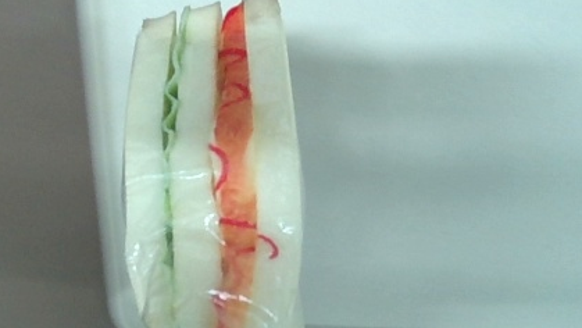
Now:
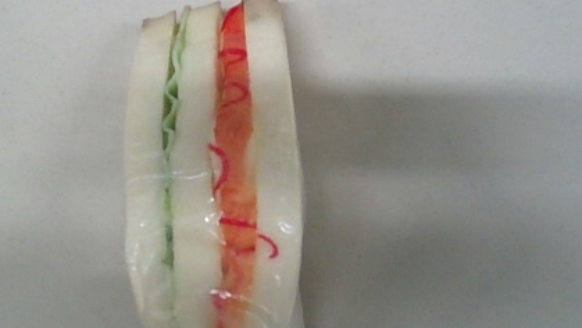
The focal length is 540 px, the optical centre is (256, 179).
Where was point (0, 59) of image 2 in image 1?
hidden
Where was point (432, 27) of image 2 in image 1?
out of view
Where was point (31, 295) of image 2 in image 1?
hidden
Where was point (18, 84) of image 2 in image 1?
hidden
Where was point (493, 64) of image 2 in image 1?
out of view
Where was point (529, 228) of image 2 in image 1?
out of view
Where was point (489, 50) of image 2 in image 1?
out of view
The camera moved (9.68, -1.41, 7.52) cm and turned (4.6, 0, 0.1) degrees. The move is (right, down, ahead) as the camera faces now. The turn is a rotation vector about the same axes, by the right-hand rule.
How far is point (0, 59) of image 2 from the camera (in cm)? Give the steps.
Same point in image 1: hidden, so can't triangulate
Depth by eye ~ 20.0 cm
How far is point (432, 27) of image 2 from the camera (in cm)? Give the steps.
Same point in image 1: out of view, so can't triangulate
Depth by eye ~ 18.8 cm
